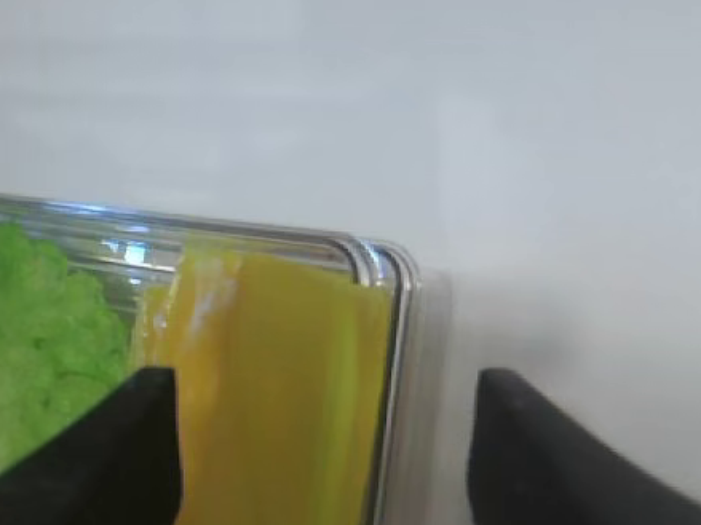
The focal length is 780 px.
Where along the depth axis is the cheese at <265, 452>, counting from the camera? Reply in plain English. The camera is separated from the cheese at <265, 452> by 6.9 inches.
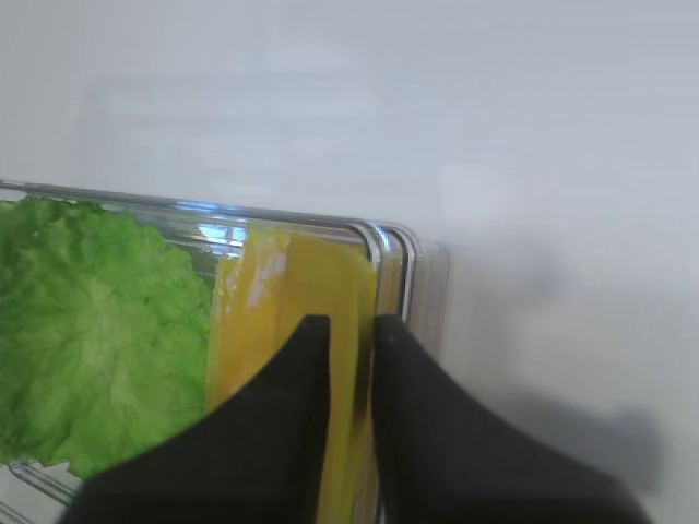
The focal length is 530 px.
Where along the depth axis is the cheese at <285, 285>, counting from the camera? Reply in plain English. The camera is separated from the cheese at <285, 285> by 7.0 inches.
